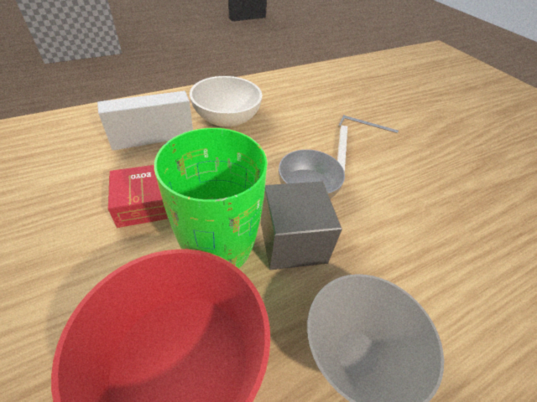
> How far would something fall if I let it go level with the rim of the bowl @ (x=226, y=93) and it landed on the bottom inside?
approximately 3.7 cm
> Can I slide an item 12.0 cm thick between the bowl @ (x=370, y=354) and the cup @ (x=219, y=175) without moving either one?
nope
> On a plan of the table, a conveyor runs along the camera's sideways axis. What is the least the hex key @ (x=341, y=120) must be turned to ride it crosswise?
approximately 72°
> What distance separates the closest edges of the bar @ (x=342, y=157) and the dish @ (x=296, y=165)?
approximately 1.1 cm
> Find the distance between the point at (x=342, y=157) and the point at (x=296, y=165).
approximately 6.6 cm
